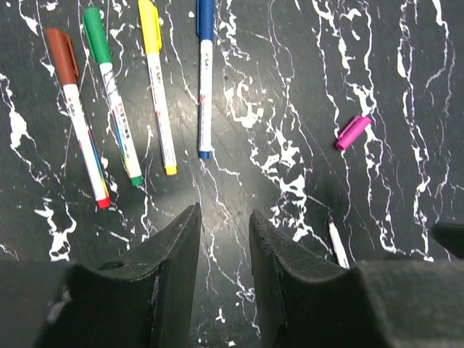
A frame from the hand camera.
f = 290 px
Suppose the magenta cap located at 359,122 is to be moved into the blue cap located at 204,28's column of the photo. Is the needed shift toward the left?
Yes
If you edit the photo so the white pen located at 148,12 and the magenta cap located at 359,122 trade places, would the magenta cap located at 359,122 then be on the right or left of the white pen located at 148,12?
Left
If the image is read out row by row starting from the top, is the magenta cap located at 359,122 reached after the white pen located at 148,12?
Yes
